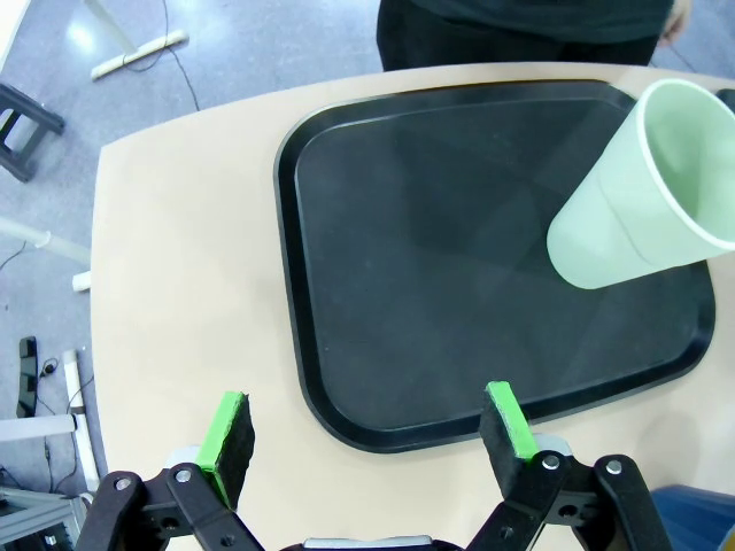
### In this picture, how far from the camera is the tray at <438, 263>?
296 mm, roughly.

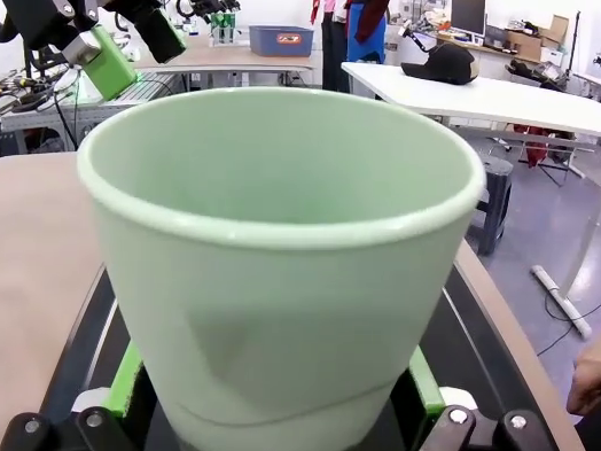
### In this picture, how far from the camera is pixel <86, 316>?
236 mm, roughly.

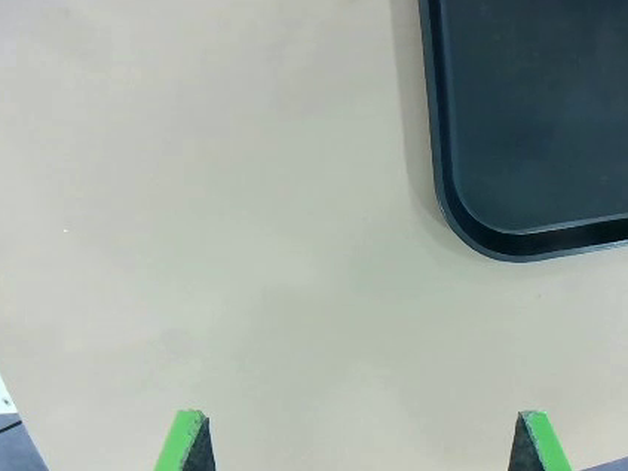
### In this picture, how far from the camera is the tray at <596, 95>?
280 mm, roughly.

